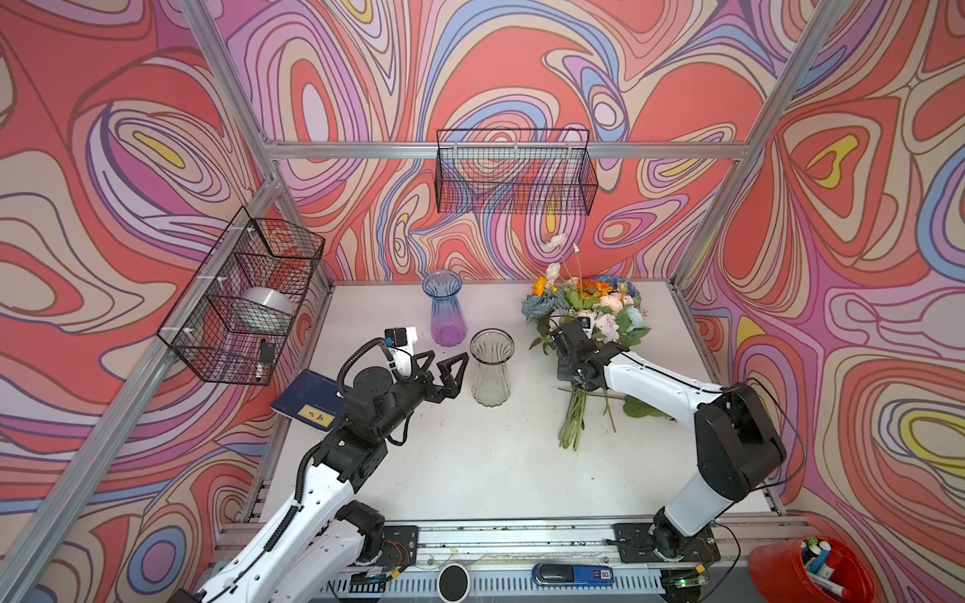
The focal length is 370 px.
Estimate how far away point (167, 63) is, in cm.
66.7
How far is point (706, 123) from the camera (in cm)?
91.5
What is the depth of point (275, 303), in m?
0.745
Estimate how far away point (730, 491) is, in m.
0.477
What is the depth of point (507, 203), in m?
1.085
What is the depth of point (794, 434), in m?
0.804
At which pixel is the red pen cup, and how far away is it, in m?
(814, 568), 0.665 m
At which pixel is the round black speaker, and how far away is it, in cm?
(453, 581), 66.3 cm
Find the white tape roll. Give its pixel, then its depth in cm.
(267, 310), 71.2 cm
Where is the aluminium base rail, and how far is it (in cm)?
(502, 559), 73.5 cm
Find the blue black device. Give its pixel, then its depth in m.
(549, 575), 0.665 m
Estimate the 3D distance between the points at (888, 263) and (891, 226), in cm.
6.1
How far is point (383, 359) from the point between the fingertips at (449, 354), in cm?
15.0
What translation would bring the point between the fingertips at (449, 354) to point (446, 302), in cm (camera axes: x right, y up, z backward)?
-2.8, 11.0, -20.7
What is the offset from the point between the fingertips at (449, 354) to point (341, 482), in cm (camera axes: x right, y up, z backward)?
-12.5, -15.2, 22.3
